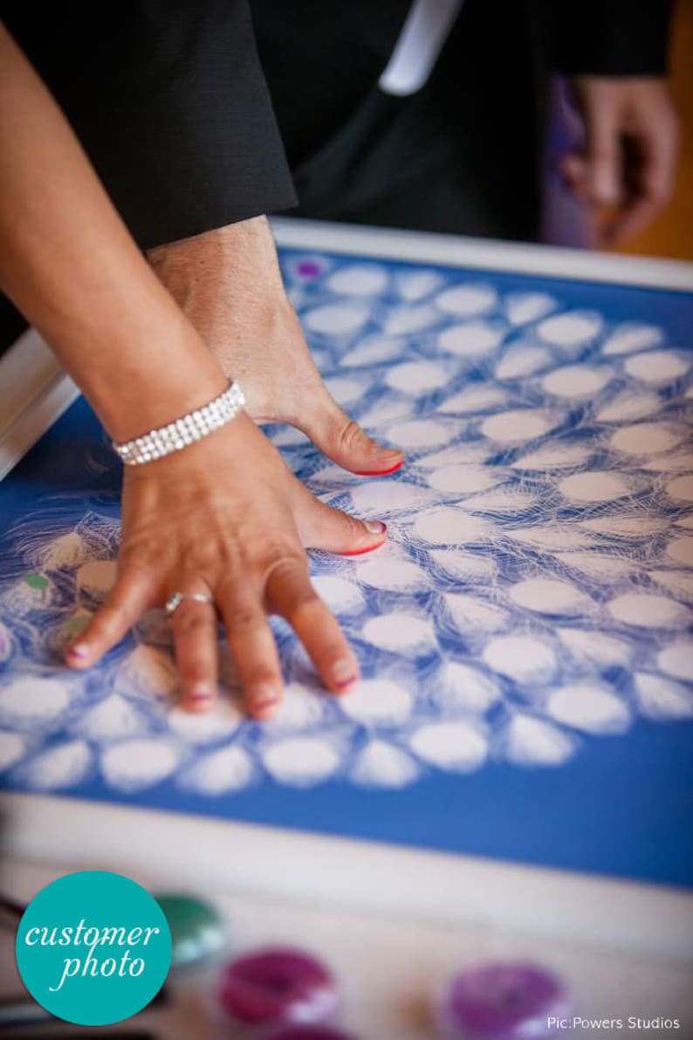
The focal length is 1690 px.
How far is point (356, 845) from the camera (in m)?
0.642
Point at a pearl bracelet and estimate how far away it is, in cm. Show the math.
Location: (183, 430)
Endpoints: (123, 461), (244, 397)
Span in the image = √((244 − 123)² + (461 − 397)²) = 137 px
Actual span ≈ 6.2 cm
Distance from the camera = focal length × actual span ÷ span in the image = 1690 × 6.2 ÷ 137 = 76.5 cm
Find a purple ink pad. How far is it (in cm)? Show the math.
Location: (277, 988)
Endpoints: (219, 985), (337, 990)
Span in the image = √((337 − 219)² + (990 − 985)²) = 118 px
Actual span ≈ 4.2 cm
Distance from the camera = focal length × actual span ÷ span in the image = 1690 × 4.2 ÷ 118 = 60.2 cm
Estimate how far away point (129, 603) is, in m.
0.738
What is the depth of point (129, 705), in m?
0.710
